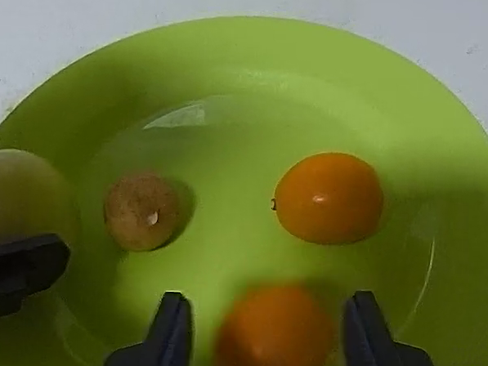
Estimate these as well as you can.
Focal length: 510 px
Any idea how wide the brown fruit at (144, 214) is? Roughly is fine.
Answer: 1 inch.
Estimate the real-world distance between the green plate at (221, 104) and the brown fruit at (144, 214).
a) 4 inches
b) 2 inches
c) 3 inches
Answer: c
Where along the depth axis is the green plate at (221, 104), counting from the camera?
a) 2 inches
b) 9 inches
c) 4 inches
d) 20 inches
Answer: b
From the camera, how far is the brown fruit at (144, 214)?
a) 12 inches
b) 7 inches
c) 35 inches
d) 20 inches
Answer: b
